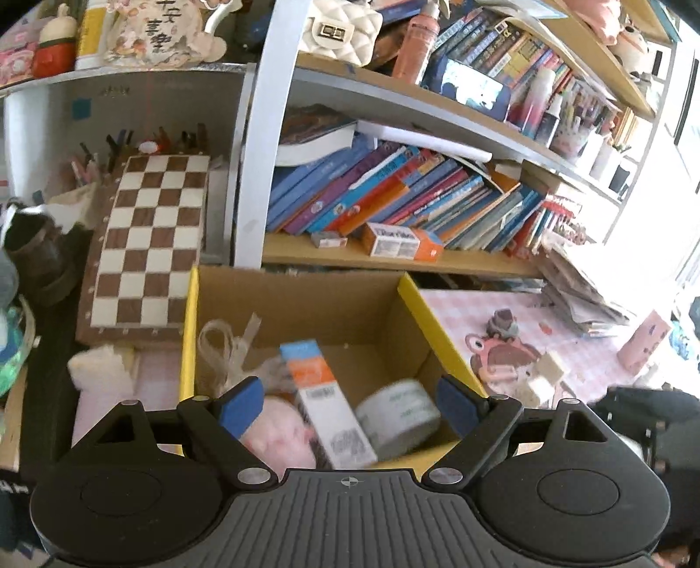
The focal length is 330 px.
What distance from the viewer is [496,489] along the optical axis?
2.05 inches

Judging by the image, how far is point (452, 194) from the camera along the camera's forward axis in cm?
58.2

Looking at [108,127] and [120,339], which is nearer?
[120,339]

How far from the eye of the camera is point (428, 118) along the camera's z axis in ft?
2.030

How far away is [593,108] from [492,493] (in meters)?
0.754

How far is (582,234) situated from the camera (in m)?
0.754

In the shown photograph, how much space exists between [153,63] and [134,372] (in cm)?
34.2

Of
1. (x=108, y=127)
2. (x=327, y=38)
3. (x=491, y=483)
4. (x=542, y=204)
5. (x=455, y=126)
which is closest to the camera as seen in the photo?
(x=491, y=483)

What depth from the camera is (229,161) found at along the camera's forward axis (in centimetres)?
43.3

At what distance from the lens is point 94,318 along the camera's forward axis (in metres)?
0.275

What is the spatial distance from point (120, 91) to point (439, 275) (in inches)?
33.51

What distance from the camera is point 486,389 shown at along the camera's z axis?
0.428 m

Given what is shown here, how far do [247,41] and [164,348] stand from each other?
0.407m

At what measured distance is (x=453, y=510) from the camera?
4.8cm

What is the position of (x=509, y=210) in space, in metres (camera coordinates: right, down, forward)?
(0.361, -0.208, 0.660)

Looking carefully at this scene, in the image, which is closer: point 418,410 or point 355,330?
point 418,410

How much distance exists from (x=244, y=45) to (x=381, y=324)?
1.380 feet

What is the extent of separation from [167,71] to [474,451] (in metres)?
0.720

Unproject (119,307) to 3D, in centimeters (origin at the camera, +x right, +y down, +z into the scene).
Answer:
(-25.4, 0.7, 29.2)

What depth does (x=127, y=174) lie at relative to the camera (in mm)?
346

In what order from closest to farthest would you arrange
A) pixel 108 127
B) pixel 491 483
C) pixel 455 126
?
1. pixel 491 483
2. pixel 108 127
3. pixel 455 126

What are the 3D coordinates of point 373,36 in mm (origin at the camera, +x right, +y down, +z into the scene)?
(27, -330, 305)
